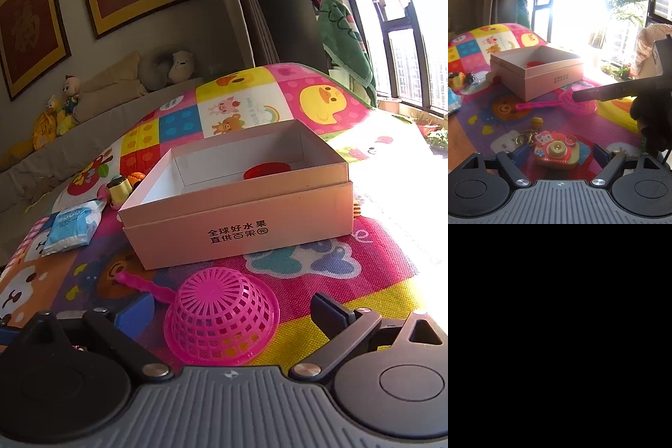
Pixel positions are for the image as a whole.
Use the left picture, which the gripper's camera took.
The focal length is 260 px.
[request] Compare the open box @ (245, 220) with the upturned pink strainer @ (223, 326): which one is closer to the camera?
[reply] The upturned pink strainer.
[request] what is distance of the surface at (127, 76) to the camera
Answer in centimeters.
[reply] 119.3 centimeters.
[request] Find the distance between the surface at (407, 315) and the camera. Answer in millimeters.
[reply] 128 millimeters.
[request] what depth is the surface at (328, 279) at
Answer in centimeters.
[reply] 17.7 centimeters.
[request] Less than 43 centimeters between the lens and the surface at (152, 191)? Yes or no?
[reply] Yes.
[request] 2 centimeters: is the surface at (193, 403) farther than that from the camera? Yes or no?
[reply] Yes.
